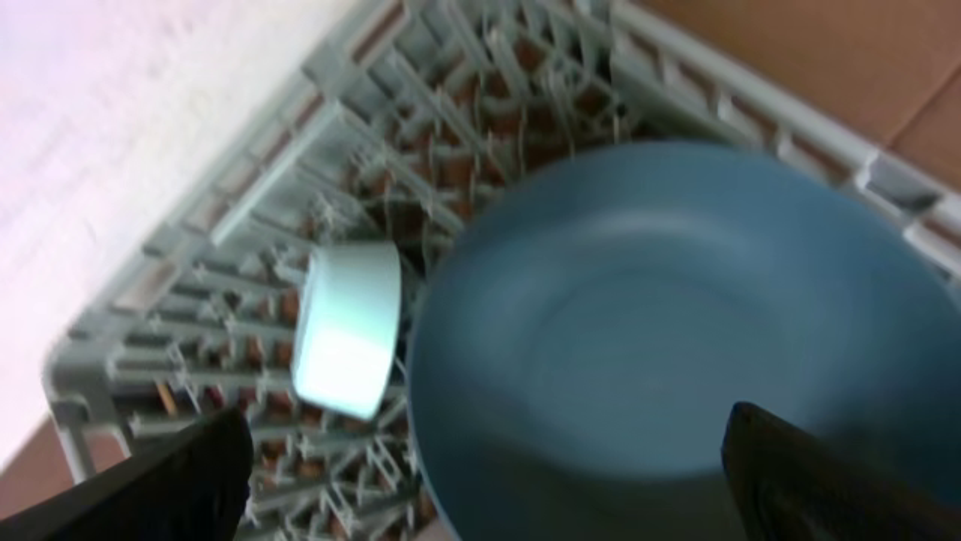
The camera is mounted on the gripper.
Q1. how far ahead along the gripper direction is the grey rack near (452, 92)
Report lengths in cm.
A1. 36.5

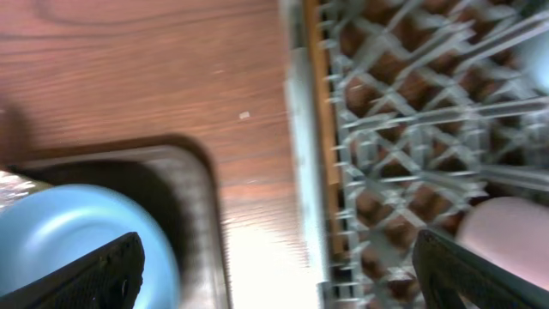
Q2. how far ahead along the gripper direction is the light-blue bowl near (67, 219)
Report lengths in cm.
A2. 17.0

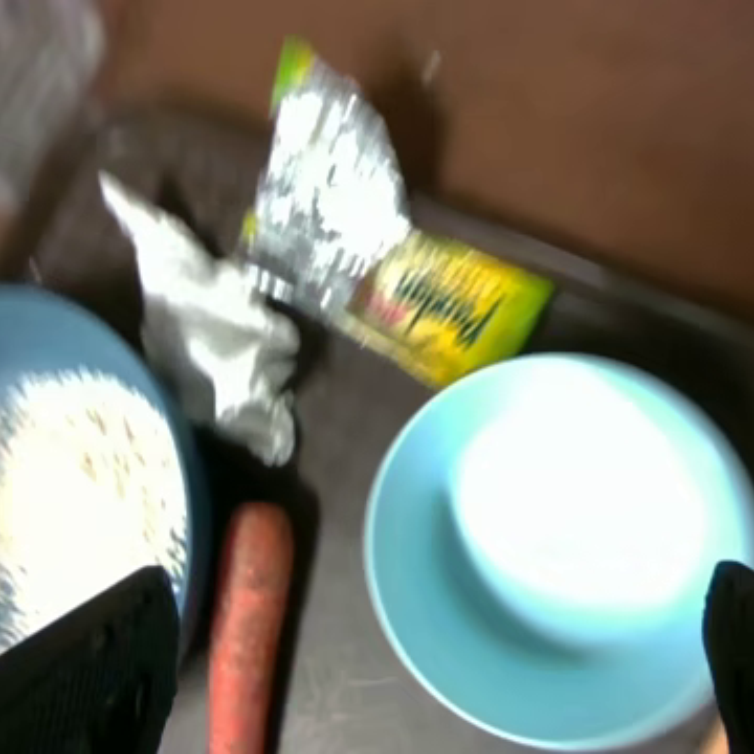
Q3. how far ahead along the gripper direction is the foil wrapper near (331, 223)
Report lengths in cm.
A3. 20.5

